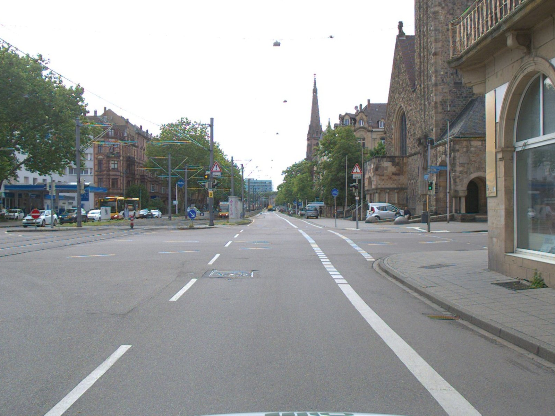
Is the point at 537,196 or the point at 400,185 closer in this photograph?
the point at 537,196

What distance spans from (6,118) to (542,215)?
58835 mm

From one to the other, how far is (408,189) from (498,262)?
51490mm

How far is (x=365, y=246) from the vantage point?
71.2 ft

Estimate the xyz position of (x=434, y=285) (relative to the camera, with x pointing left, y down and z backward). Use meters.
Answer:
(-3.13, 1.47, -11.19)

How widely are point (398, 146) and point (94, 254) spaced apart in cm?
5613

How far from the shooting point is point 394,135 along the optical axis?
2738 inches

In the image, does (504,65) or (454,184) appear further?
(454,184)

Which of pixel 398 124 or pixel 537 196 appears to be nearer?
pixel 537 196

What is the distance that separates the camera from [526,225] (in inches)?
461

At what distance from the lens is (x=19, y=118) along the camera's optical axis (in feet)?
202

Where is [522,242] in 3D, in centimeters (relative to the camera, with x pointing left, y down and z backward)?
(-512, 69, -1169)

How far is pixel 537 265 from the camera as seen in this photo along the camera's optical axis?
34.1 feet

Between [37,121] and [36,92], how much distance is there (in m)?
11.1

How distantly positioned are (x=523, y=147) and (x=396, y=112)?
192 feet

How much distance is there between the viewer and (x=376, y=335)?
23.3ft

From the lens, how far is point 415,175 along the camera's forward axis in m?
59.2

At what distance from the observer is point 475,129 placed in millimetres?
46922

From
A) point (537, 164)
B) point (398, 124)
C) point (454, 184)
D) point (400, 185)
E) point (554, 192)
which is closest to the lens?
point (554, 192)

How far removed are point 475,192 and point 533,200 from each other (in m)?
43.2

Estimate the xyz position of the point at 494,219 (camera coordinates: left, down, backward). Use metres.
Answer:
(-4.80, 0.24, -12.40)

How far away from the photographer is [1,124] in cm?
5833

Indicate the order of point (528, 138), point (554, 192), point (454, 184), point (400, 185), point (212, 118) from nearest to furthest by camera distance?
1. point (554, 192)
2. point (528, 138)
3. point (212, 118)
4. point (454, 184)
5. point (400, 185)
